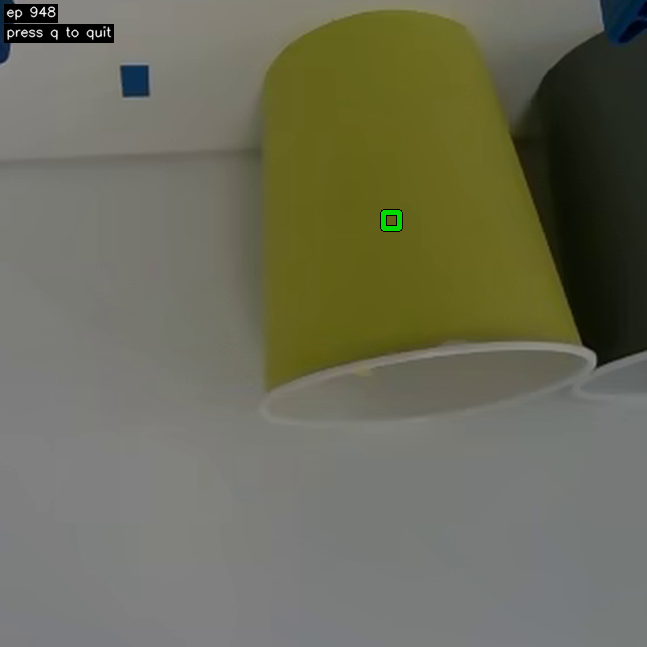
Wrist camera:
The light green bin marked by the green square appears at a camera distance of 17.2 inches.
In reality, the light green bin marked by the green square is 6.5 inches wide.
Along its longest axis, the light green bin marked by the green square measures 10.9 inches.
